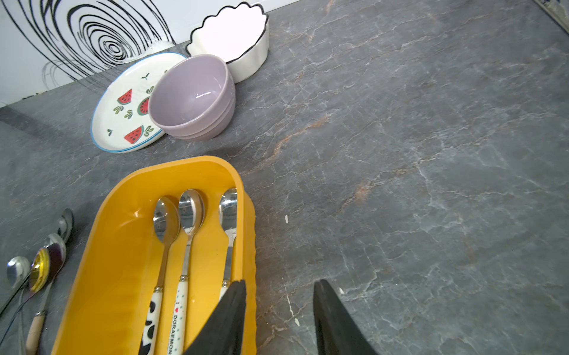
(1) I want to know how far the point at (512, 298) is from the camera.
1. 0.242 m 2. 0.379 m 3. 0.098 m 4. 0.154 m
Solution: 4.
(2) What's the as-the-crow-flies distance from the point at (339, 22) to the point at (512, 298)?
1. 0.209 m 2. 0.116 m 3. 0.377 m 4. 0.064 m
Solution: 3.
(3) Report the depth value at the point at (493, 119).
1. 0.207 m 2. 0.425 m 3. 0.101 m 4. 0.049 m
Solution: 1.
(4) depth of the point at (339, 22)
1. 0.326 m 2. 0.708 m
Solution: 1.
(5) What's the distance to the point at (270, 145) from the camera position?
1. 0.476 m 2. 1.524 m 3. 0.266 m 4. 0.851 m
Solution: 3.
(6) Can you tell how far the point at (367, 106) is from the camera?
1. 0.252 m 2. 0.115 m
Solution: 1.
